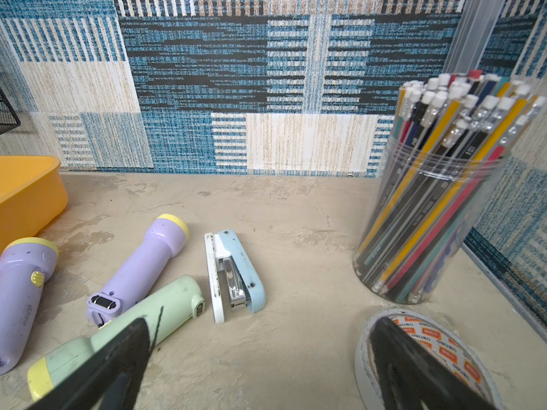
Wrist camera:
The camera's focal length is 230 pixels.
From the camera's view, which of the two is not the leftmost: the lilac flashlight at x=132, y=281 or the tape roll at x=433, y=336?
The tape roll.
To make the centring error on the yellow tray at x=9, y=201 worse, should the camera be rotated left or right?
Right.
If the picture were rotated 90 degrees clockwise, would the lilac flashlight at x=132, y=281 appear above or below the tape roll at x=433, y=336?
Above.
